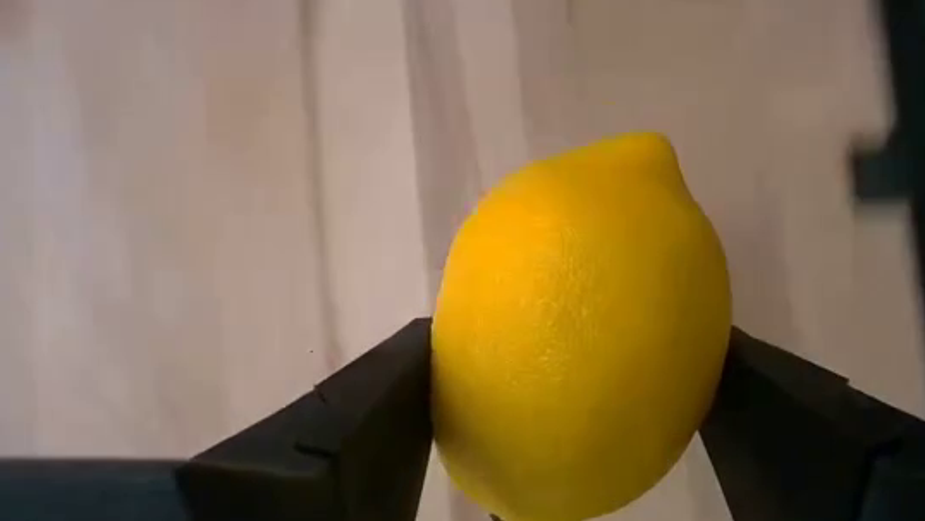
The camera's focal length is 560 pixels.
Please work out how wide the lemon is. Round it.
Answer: 2 inches.
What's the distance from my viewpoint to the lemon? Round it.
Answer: 3 inches.
